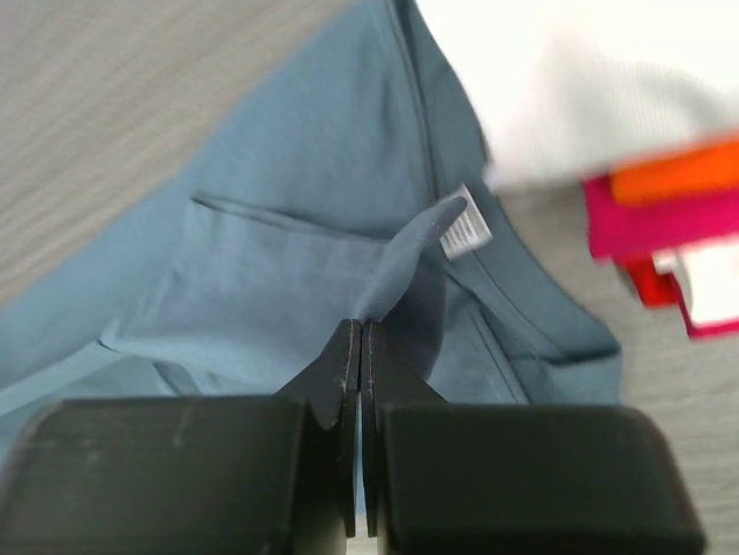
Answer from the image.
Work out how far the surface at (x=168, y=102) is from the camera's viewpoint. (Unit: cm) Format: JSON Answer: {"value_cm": 29.2}
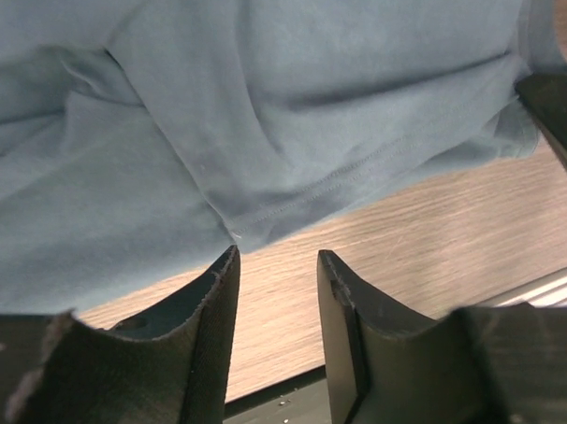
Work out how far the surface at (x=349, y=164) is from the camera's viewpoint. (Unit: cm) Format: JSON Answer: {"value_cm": 20.5}
